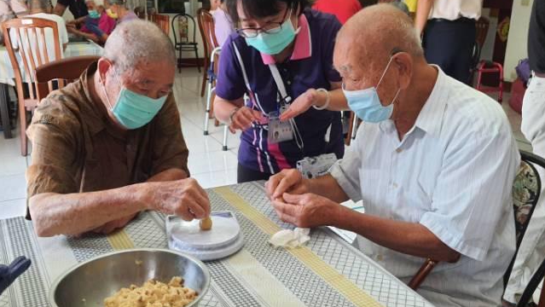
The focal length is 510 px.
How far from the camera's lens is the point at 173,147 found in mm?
1732

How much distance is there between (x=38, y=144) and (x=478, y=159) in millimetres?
1137

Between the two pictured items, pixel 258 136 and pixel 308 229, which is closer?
pixel 308 229

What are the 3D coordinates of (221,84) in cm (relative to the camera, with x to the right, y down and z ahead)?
(-20, -27, 204)

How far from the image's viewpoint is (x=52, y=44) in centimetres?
429

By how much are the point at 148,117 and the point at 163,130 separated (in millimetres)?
216

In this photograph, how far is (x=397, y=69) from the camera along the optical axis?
131 centimetres

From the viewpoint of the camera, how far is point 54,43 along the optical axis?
4267 mm

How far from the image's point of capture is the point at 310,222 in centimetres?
132

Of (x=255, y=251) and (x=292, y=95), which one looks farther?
(x=292, y=95)

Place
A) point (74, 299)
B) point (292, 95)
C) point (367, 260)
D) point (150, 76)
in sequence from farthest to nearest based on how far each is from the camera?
point (292, 95) > point (150, 76) > point (367, 260) > point (74, 299)

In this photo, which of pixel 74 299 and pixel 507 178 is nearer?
pixel 74 299

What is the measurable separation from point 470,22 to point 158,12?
270 inches

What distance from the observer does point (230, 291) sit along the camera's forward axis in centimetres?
106

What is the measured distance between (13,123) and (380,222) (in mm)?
5010

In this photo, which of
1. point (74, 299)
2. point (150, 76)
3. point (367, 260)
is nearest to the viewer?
point (74, 299)

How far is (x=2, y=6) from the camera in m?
4.82

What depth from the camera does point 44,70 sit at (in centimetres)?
190

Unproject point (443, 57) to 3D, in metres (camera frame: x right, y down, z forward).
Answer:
(1.18, -0.66, 3.49)

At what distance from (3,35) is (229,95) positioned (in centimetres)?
323

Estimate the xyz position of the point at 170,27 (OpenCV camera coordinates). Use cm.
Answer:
(-179, -220, 898)

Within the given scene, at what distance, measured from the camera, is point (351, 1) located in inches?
186

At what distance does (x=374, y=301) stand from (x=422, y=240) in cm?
31
